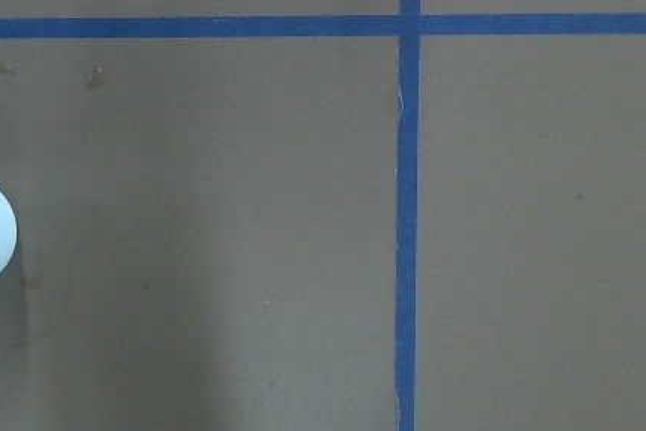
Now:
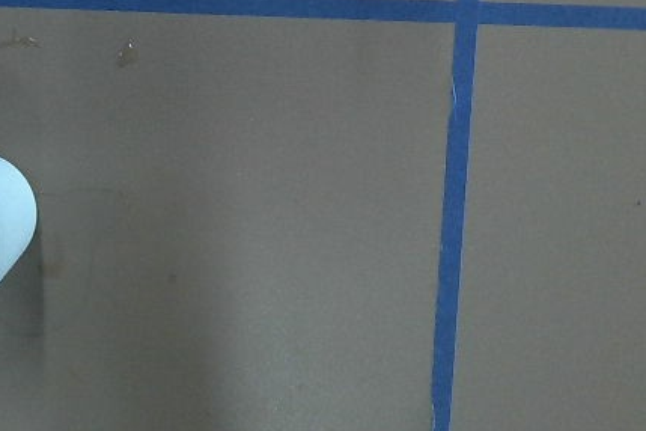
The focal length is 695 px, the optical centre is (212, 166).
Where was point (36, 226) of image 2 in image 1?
[17, 242]
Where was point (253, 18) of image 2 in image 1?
[212, 39]
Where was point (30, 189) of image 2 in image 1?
[10, 206]
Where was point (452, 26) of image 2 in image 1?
[396, 39]
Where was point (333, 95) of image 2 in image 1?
[289, 107]
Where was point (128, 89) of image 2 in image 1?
[99, 110]
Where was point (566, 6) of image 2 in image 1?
[502, 16]
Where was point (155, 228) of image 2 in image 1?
[129, 239]
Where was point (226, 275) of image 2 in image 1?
[197, 280]
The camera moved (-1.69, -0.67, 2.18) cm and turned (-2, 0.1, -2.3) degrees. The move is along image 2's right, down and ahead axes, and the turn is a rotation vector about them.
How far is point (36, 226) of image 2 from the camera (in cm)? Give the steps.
Match in image 1: (17, 242)
Lens distortion: small
Corrected for the turn = (17, 242) rotated by (2, -0.1, 2.3) degrees = (14, 210)
Disparity in x = 14 − 36 = -22 px
Pixels from centre = 14 − 212 = -198 px
Depth = (focal length × move right − pixels from centre × move ahead) ÷ disparity = (695 × (-1.69) − (-198) × 2.18) ÷ (-22) = (-1174.55 − (-431.64)) ÷ (-22) = -742.91 ÷ (-22) = 33.8 cm
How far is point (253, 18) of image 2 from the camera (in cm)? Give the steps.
Match in image 1: (212, 39)
Lens distortion: small
Corrected for the turn = (212, 39) rotated by (2, -0.1, 2.3) degrees = (216, 14)
Disparity in x = 216 − 253 = -37 px
Pixels from centre = 216 − 212 = 4 px
Depth = (focal length × move right − pixels from centre × move ahead) ÷ disparity = (695 × (-1.69) − 4 × 2.18) ÷ (-37) = (-1174.55 − 8.72) ÷ (-37) = -1183.27 ÷ (-37) = 32.0 cm
